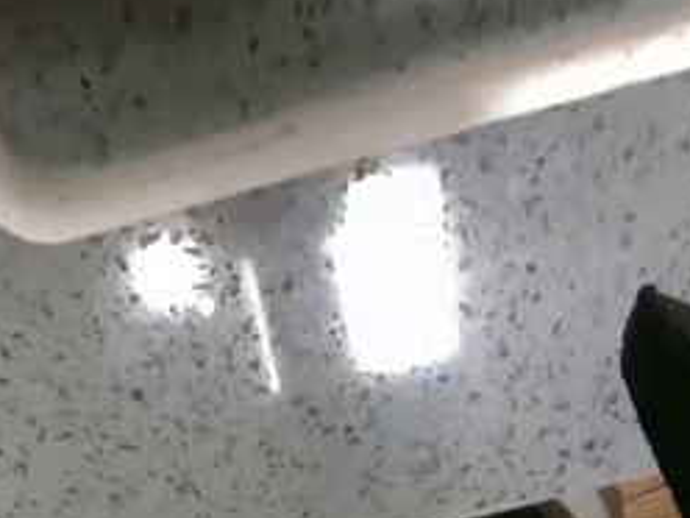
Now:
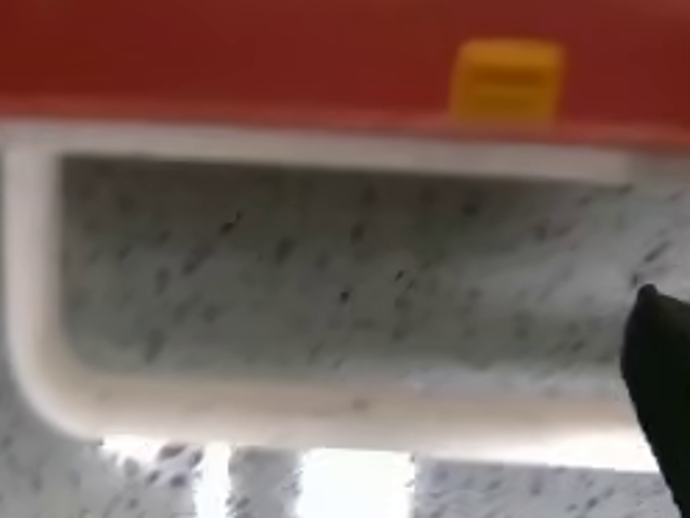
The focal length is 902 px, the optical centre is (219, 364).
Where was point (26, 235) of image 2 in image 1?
out of view
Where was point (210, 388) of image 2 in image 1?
[151, 163]
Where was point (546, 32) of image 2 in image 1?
out of view
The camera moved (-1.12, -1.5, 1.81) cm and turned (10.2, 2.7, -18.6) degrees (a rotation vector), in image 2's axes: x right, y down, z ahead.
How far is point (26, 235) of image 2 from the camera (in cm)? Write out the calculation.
In image 1: out of view, so can't triangulate
Estimated depth ≈ 14.3 cm
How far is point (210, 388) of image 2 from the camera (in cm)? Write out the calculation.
In image 1: (151, 163)
Lens distortion: small
Corrected for the turn = (151, 163) rotated by (-10.2, -2.7, 18.6) degrees = (152, 306)
Disparity in y = 306 - 388 = -82 px
Pixels from centre = 306 - 364 = -58 px
Depth = (focal length × move down - pixels from centre × move ahead) / disparity = (902 × (-1.5) - (-58) × 1.81) / (-82) = (-1353 - (-104.98)) / (-82) = -1248.02 / (-82) = 15.2 cm
